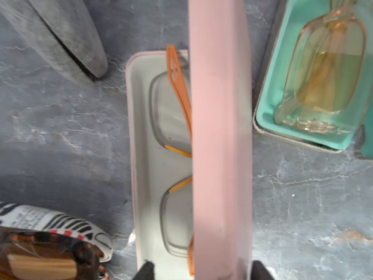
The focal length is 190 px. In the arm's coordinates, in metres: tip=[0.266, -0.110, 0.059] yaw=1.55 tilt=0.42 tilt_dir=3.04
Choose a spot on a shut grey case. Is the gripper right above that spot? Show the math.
Shut grey case: pixel (58, 31)
Going straight down, the gripper lands at: (197, 271)
Error right in the picture ≈ -0.063 m
Error up in the picture ≈ 0.109 m
Picture right, in the arm's axes = (cos(yaw), sin(yaw)) = (cos(1.55), sin(1.55)) = (0.021, 1.000)
Picture up, in the arm's axes = (-sin(yaw), cos(yaw)) = (-1.000, 0.021)
Move = error right × picture right + error up × picture up = -0.063 × (0.021, 1.000) + 0.109 × (-1.000, 0.021) = (-0.110, -0.061) m
Target = tip + move = (0.266, -0.110) + (-0.110, -0.061) = (0.156, -0.171) m
Length of the move = √((-0.110)² + (-0.061)²) = 0.126 m
Lined up (within 0.02 m)? 0.126 ≥ 0.02, so no
